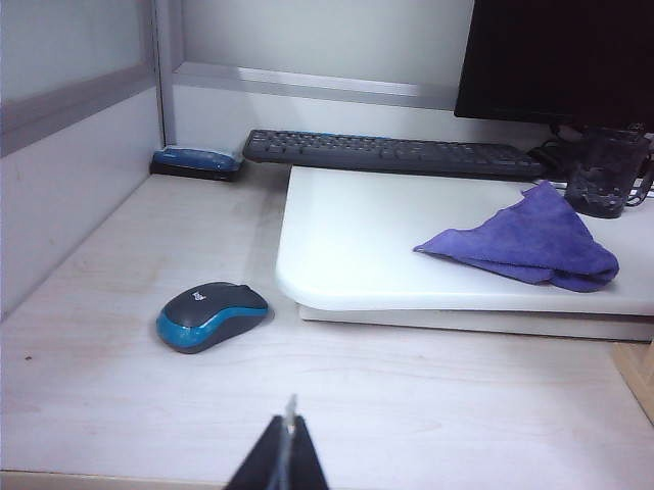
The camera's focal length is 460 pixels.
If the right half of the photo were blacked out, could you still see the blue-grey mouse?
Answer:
yes
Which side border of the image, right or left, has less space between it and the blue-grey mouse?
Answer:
left
